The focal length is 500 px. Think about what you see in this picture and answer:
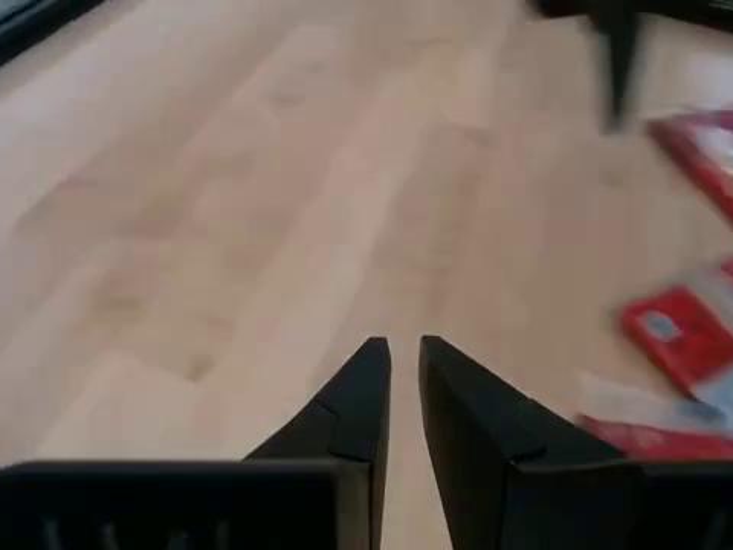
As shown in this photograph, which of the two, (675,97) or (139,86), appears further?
(675,97)

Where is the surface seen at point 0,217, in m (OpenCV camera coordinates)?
(-0.202, -0.032, 0.268)

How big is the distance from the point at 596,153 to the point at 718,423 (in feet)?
0.677

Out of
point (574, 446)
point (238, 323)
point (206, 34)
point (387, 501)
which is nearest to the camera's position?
point (574, 446)

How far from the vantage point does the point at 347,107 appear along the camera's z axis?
1.199 ft

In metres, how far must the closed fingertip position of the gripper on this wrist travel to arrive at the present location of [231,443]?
0.131

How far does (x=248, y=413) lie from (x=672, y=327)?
8.63 inches

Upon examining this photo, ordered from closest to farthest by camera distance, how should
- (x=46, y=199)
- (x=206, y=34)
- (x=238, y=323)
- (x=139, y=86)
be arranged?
(x=238, y=323) < (x=46, y=199) < (x=139, y=86) < (x=206, y=34)

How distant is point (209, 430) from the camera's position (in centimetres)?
21.2

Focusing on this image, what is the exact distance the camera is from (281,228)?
11.30 inches

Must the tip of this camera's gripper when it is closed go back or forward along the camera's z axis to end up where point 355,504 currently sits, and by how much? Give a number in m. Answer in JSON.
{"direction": "back", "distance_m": 0.061}

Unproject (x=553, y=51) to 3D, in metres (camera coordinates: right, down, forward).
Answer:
(0.169, -0.203, 0.451)

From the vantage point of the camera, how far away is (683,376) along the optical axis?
24.5cm

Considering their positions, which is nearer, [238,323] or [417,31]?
[238,323]

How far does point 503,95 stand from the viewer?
0.398m

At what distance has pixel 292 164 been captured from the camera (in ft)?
1.054

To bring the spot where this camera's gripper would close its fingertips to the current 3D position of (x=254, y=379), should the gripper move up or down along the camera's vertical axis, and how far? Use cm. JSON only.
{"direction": "down", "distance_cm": 2.8}

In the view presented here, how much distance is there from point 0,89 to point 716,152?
50.3cm

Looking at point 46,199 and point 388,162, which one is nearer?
point 46,199

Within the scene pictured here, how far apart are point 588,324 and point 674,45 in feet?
1.236

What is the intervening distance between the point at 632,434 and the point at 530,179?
7.05 inches

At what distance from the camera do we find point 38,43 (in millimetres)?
371

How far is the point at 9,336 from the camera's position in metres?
0.226

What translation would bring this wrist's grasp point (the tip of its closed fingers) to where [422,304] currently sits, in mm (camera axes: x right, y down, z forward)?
(21, -4, 156)

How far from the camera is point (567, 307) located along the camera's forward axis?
275 mm

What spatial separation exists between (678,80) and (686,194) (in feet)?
0.534

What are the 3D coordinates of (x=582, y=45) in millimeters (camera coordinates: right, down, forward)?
(202, -215, 465)
